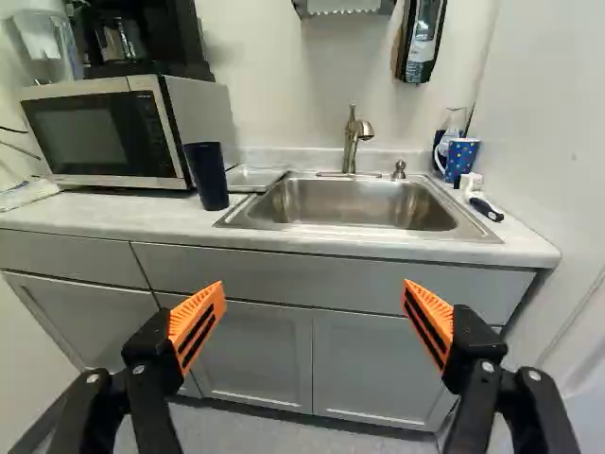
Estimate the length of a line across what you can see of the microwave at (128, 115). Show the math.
True span ≈ 30.0 cm
Edge pixels: (128, 76), (128, 186)
Span in pixels = 186 - 76 = 110 px
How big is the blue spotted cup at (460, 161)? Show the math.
True span ≈ 12.1 cm
Edge pixels: (458, 177), (465, 138)
Span in pixels = √((465 - 458)² + (177 - 138)²) = 40 px
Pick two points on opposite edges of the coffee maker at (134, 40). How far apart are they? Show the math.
True span ≈ 33.5 cm
Edge pixels: (76, 40), (200, 40)
Span in pixels = 200 - 76 = 124 px
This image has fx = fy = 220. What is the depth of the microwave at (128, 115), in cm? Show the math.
Distance = focal length · true span / span in pixels = 220 · 30.0 / 110 = 60.0 cm
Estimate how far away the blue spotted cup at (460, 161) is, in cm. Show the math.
Distance = focal length · true span / span in pixels = 220 · 12.1 / 40 = 66.5 cm
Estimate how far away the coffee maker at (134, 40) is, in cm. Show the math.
Distance = focal length · true span / span in pixels = 220 · 33.5 / 124 = 59.4 cm
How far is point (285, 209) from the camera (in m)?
0.883
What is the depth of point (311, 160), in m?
0.959
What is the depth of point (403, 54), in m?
0.710
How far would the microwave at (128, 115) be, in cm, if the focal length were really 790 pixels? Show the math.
Distance = focal length · true span / span in pixels = 790 · 30.0 / 110 = 215.5 cm
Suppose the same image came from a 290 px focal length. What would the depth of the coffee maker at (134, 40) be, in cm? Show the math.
Distance = focal length · true span / span in pixels = 290 · 33.5 / 124 = 78.3 cm
